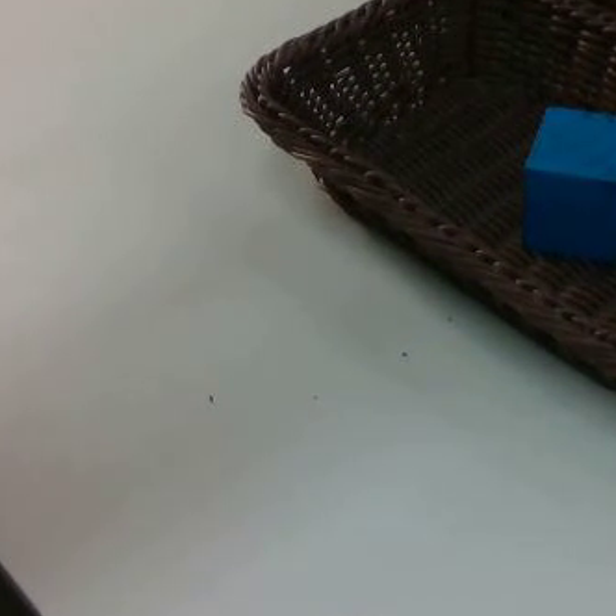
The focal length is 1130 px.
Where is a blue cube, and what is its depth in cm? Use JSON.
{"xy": [585, 158], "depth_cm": 52.2}
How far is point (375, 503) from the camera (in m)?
0.475
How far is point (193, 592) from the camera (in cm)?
45.0
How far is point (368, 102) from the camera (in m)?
0.620
